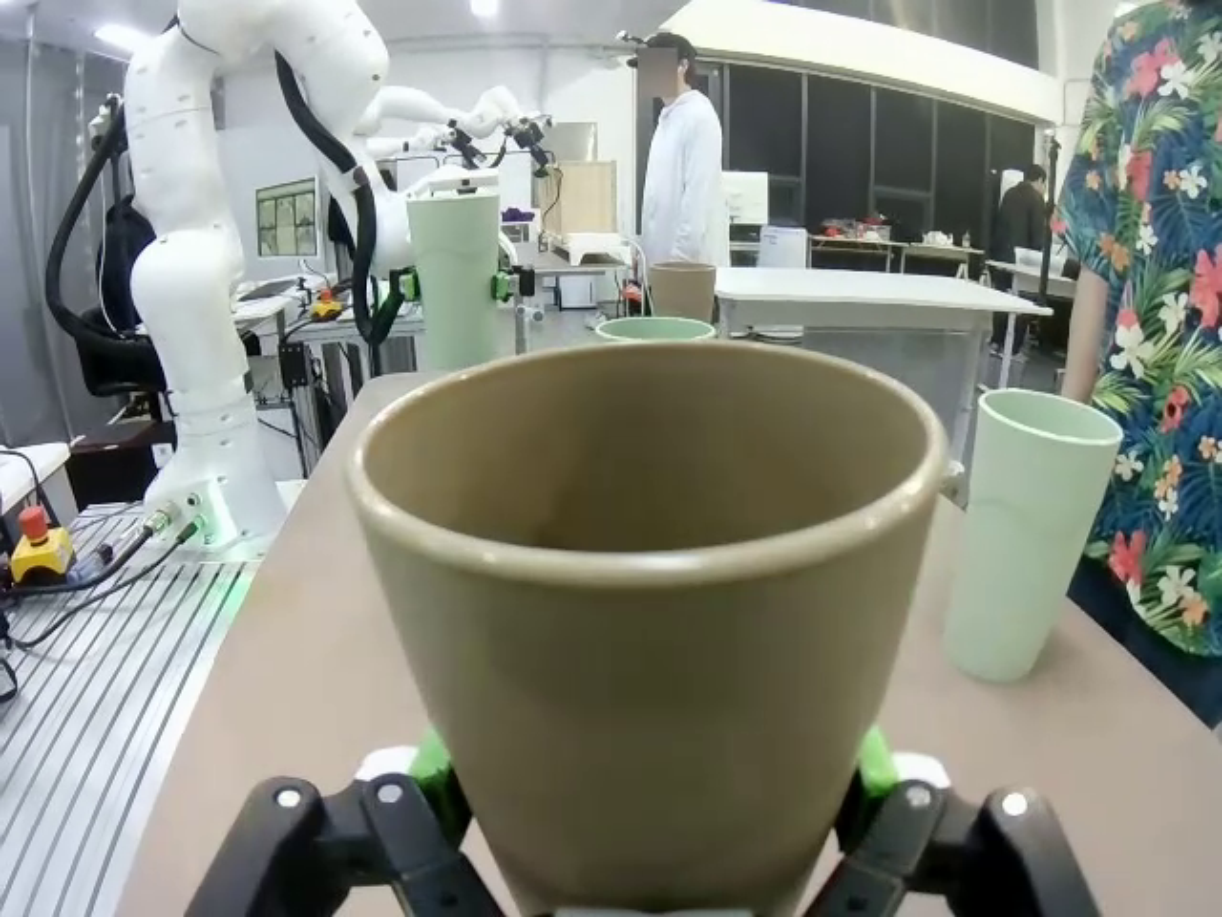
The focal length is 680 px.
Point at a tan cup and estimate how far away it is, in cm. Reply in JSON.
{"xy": [680, 285], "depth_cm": 84.1}
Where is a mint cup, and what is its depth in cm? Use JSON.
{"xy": [1045, 447], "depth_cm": 29.2}
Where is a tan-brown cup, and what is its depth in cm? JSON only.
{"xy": [541, 514], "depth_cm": 12.2}
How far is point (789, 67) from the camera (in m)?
4.85
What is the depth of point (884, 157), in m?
5.25
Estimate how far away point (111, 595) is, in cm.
68.1
